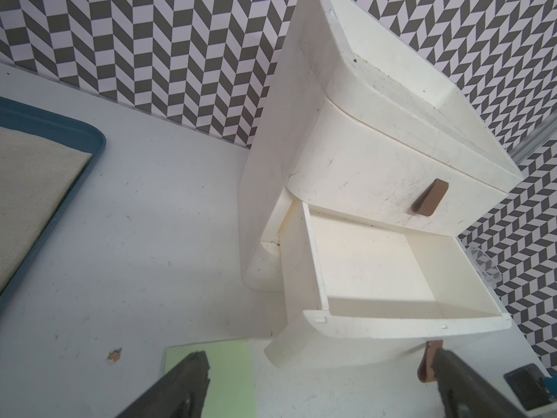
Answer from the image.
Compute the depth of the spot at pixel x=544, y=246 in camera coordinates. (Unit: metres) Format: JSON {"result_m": 0.538}
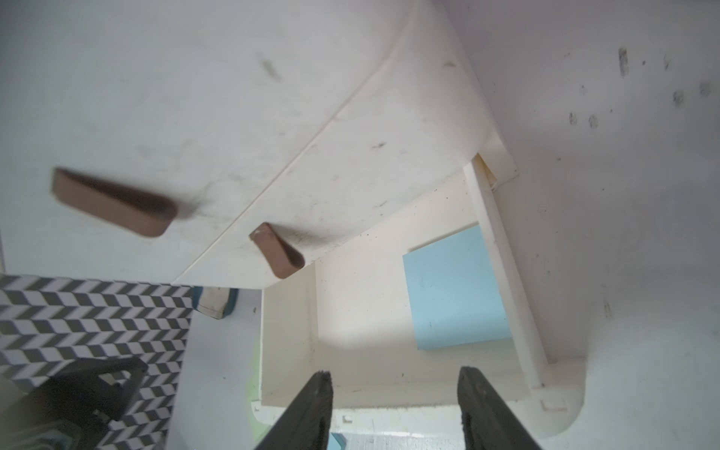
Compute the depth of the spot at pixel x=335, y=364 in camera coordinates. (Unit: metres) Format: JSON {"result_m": 0.264}
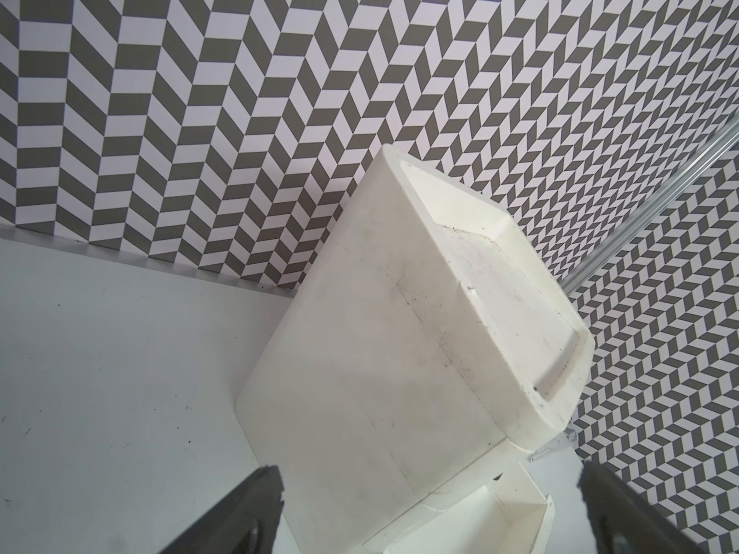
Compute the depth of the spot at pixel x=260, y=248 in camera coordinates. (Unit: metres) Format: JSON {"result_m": 0.467}
